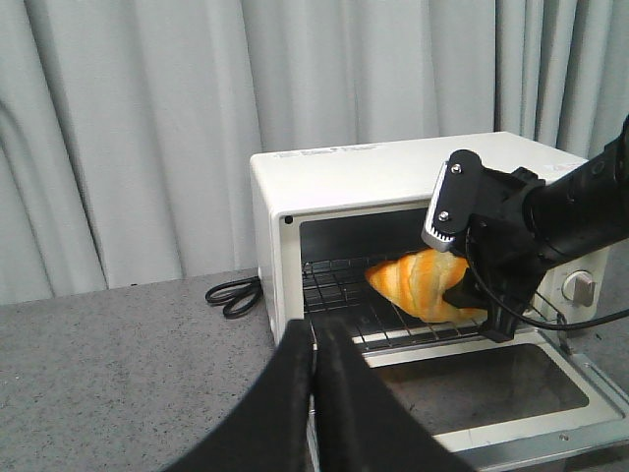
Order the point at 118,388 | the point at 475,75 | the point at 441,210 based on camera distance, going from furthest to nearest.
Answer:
1. the point at 475,75
2. the point at 118,388
3. the point at 441,210

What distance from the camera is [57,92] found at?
0.61 meters

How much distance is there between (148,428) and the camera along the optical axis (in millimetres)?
462

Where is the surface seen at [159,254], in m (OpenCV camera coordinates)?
(-0.225, 0.055, 0.704)

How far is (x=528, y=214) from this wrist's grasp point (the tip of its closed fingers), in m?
0.28

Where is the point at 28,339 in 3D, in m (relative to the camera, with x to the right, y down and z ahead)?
(-0.349, 0.151, 0.598)

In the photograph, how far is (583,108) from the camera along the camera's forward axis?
31.42 inches

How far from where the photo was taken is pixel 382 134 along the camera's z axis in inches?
28.77

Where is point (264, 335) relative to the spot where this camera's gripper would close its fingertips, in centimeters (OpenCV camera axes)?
(-6.0, 11.1, 46.9)

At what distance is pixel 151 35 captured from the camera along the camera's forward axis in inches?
24.13

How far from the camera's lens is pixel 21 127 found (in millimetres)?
606

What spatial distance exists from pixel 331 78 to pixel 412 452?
0.67 metres

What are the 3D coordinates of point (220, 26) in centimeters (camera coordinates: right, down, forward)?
(-11.9, -24.1, 61.7)

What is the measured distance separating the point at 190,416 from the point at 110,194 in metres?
0.33

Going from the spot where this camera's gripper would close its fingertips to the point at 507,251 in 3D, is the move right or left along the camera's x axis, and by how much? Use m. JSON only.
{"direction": "right", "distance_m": 0.141}

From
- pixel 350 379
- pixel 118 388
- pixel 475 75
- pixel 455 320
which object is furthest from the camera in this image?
pixel 475 75

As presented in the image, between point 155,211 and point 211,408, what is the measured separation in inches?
12.04

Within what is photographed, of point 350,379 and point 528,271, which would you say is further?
point 528,271

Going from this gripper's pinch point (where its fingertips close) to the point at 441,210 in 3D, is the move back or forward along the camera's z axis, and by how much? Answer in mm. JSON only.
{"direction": "forward", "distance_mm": 230}

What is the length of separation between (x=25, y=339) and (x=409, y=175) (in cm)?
50.1

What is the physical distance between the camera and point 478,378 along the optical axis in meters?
0.50

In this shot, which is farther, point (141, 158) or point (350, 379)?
point (141, 158)

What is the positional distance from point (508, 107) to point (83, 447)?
2.352 feet

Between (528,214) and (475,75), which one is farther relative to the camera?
(475,75)

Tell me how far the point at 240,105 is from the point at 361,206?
304 millimetres

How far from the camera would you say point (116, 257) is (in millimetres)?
687

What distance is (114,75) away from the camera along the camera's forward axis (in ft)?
2.00
